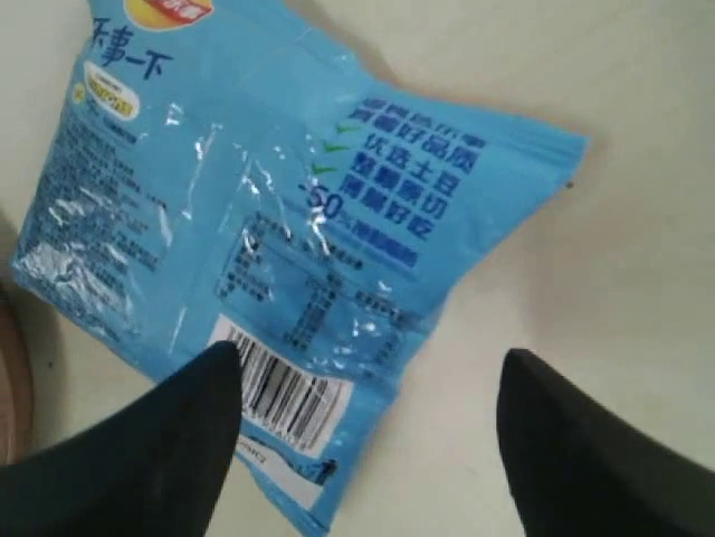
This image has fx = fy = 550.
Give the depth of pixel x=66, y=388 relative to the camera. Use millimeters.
206
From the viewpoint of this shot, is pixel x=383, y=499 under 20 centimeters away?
Yes.
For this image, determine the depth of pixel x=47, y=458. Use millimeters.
70
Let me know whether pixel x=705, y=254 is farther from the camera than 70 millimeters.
Yes.
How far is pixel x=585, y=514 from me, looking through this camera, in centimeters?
7.8
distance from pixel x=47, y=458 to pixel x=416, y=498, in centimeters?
11.6
